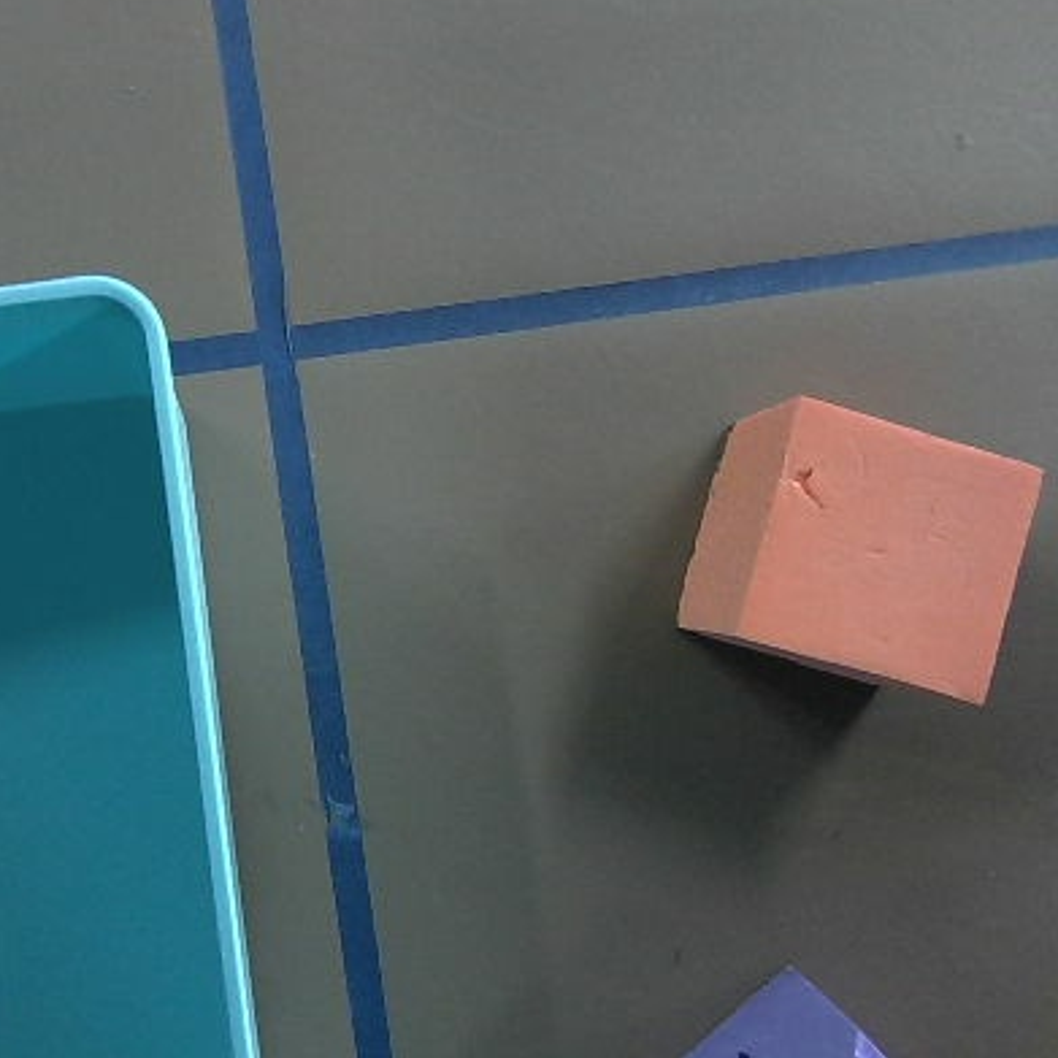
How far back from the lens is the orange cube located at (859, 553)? roughly 30.5 cm
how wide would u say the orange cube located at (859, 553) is roughly 7.8 cm
